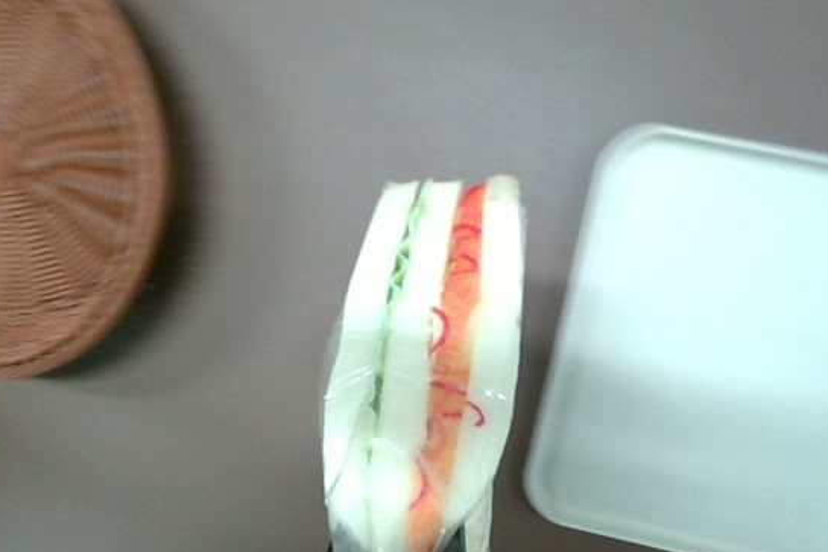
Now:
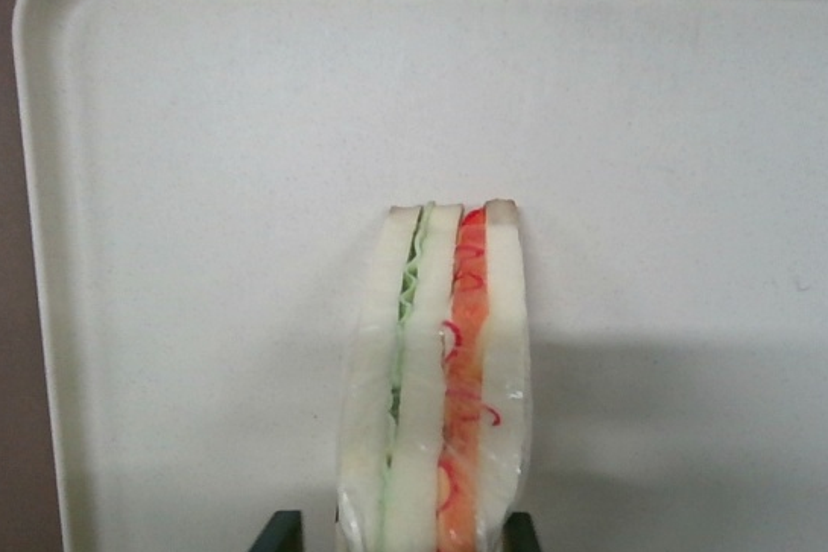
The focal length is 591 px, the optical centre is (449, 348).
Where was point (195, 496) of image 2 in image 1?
[608, 435]
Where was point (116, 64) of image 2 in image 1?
[640, 184]
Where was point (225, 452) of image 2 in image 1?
[635, 413]
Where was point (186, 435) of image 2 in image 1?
[614, 399]
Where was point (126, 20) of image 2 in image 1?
[654, 162]
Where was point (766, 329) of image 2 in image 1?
out of view
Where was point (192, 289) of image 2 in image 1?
[645, 316]
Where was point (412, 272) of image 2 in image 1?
moved
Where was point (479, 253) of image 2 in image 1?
moved
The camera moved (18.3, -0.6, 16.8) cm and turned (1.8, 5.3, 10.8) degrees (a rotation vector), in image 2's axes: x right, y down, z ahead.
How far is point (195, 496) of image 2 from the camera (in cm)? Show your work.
Match in image 1: (608, 435)
Lens distortion: small
With the camera's turn undone = (608, 435) rotated by (-1.8, -5.3, -10.8) degrees = (566, 426)
Disparity in x = 566 − 195 = 371 px
Pixels from centre = 566 − 449 = 117 px
Depth = (focal length × move right − pixels from centre × move ahead) ÷ disparity = (591 × 18.3 − 117 × 16.8) ÷ 371 = (10815.3 − 1965.6) ÷ 371 = 8849.7 ÷ 371 = 23.9 cm
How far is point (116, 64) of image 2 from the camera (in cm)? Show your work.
Match in image 1: (640, 184)
Lens distortion: small
With the camera's turn undone = (640, 184) rotated by (-1.8, -5.3, -10.8) degrees = (549, 180)
Disparity in x = 549 − 116 = 433 px
Pixels from centre = 549 − 449 = 100 px
Depth = (focal length × move right − pixels from centre × move ahead) ÷ disparity = (591 × 18.3 − 100 × 16.8) ÷ 433 = (10815.3 − 1680) ÷ 433 = 9135.3 ÷ 433 = 21.1 cm
